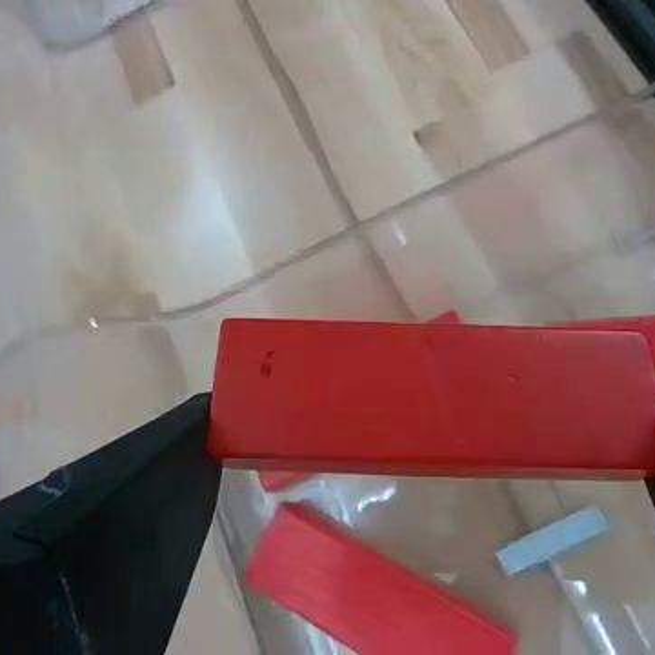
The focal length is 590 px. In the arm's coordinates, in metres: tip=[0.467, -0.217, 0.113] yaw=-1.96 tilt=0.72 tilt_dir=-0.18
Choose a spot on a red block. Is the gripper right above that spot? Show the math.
Red block: pixel (397, 399)
Spot straight below the gripper: (445, 423)
Offset right in the picture ~ -0.006 m
Offset up in the picture ~ 0.001 m
Picture right, in the arm's axes = (cos(yaw), sin(yaw)) = (cos(-1.96), sin(-1.96)) = (-0.379, -0.925)
Picture up, in the arm's axes = (-sin(yaw), cos(yaw)) = (0.925, -0.379)
Move = offset right * picture right + offset up * picture up = -0.006 * (-0.379, -0.925) + 0.001 * (0.925, -0.379) = (0.003, 0.005) m
Target = tip + move = (0.467, -0.217) + (0.003, 0.005) = (0.470, -0.212) m
Length of the move = sqrt(0.003**2 + 0.005**2) = 0.006 m
Lined up (within 0.02 m)? 0.006 < 0.02, so yes
